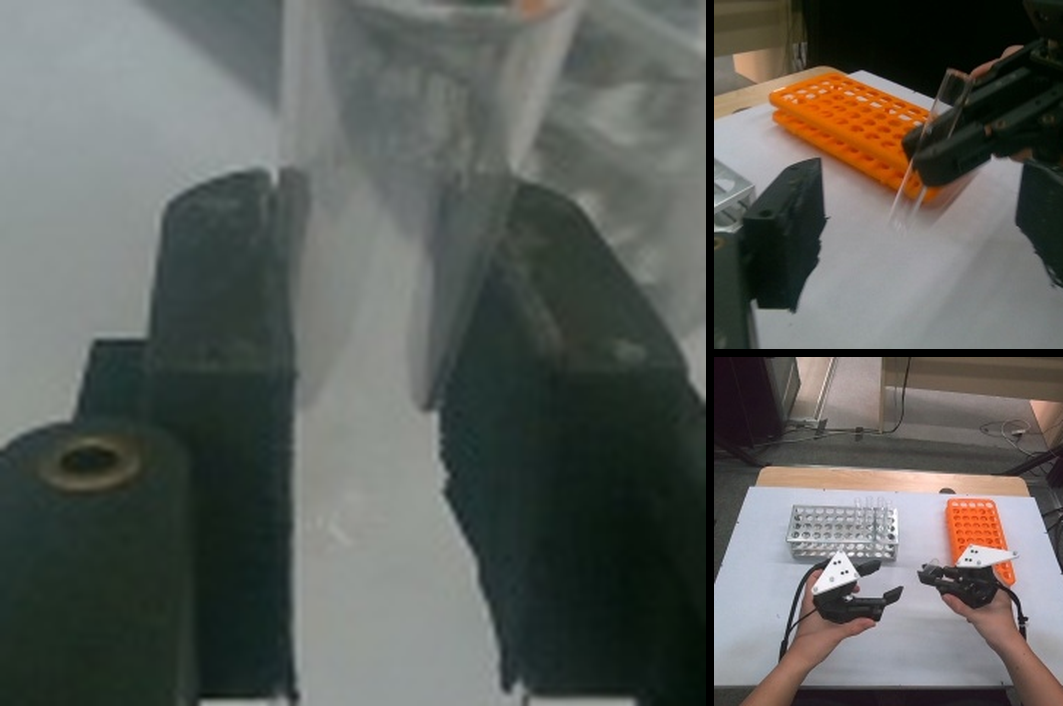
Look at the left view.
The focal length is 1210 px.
For point <480, 441> versus the test tube @ <436, 41>, closer to the camera is the test tube @ <436, 41>.
For point <41, 525> versus point <313, 564>, closer to the camera is point <41, 525>.
For point <392, 642> versus point <124, 325>, closer to the camera is point <392, 642>.
Relative to the camera, point <513, 619> sits at a depth of 87 millimetres.
The photo places point <230, 325> at a depth of 82 millimetres.
The actual distance between the test tube @ <436, 41> and point <41, 525> is close to 34 millimetres.
The estimated distance from point <230, 325> to point <392, 642> is 149 millimetres.
The 3D distance between point <313, 564> and point <513, 619> comes to 147 millimetres.
